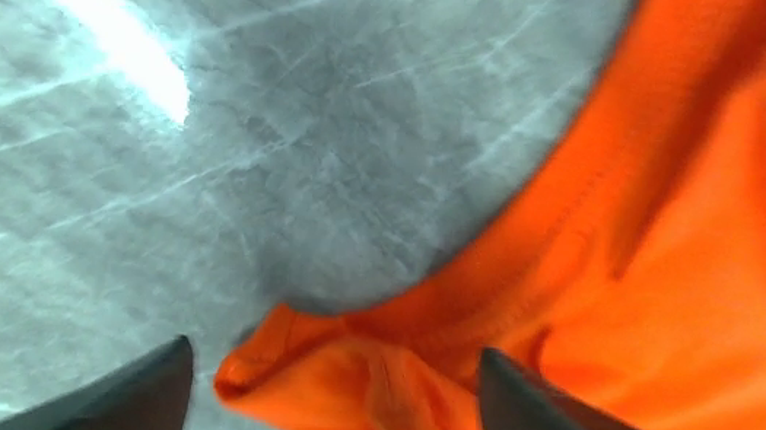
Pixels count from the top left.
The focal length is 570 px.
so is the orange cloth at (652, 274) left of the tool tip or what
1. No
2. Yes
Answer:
1
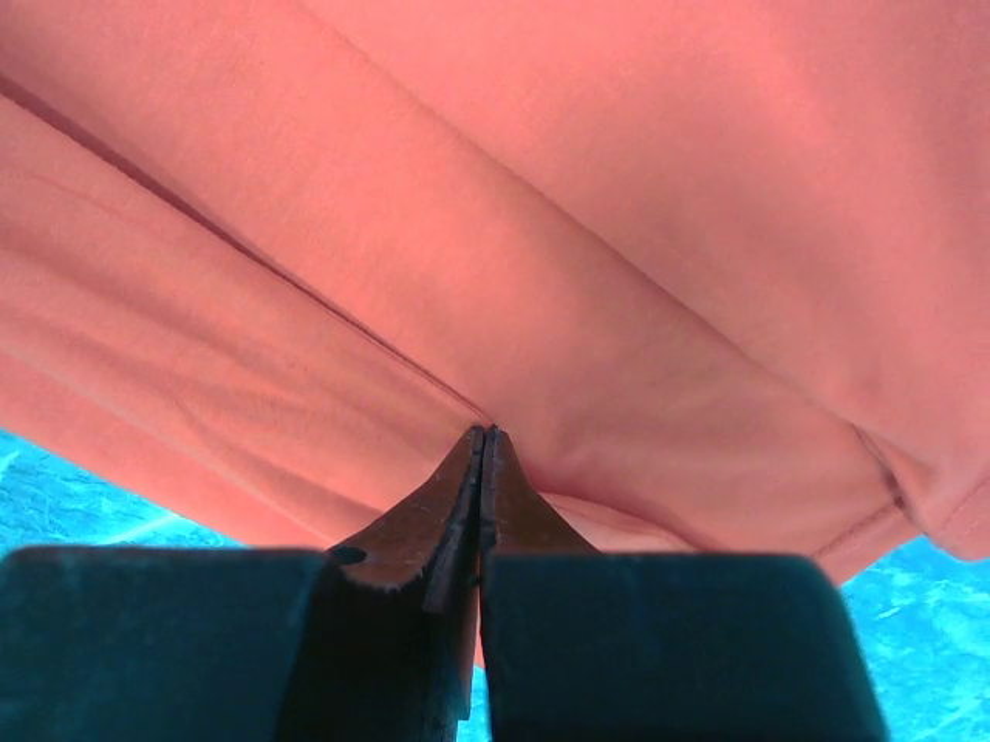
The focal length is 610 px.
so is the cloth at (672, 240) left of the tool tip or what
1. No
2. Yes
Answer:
1
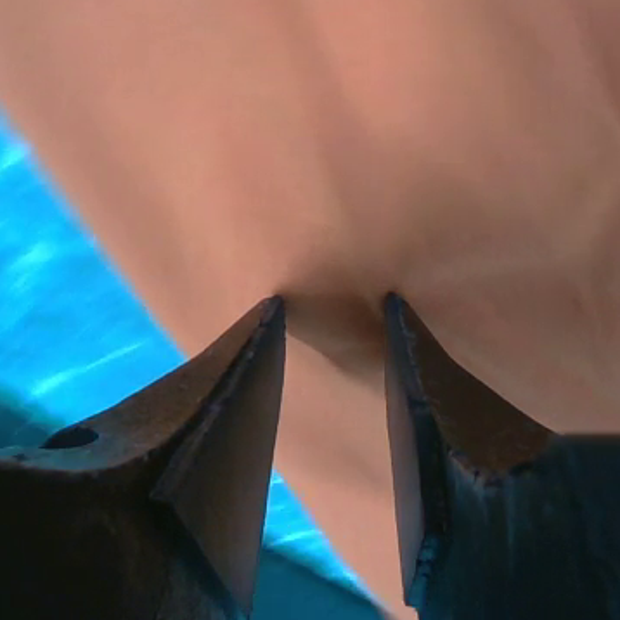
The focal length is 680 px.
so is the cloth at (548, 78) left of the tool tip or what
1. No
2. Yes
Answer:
1
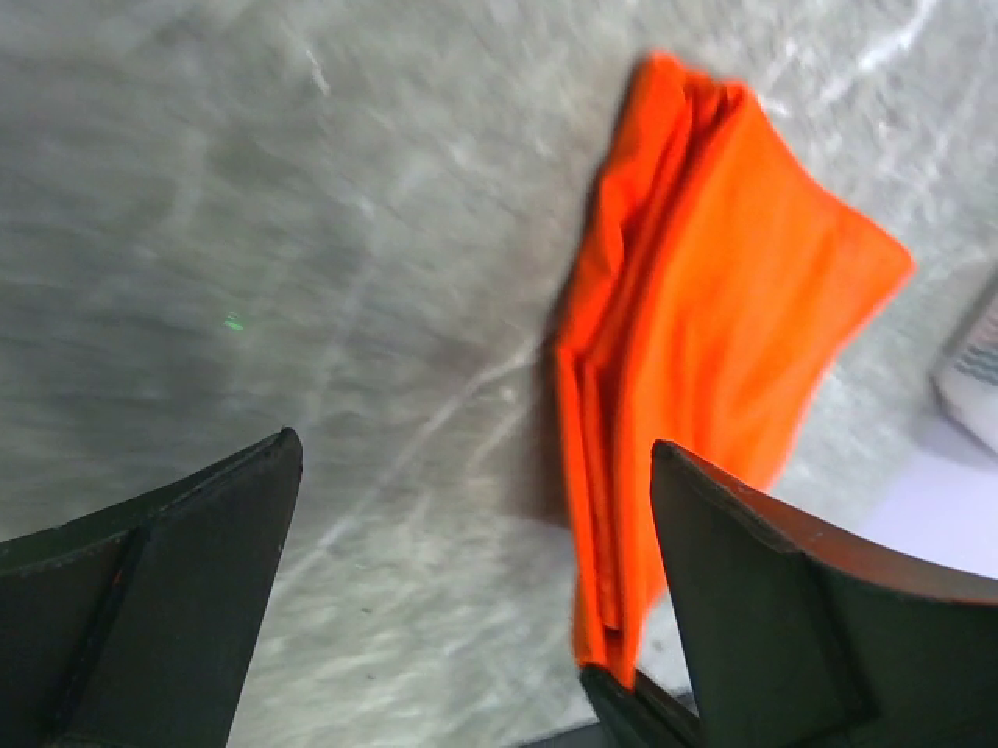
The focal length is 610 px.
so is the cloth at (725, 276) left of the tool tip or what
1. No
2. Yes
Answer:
1
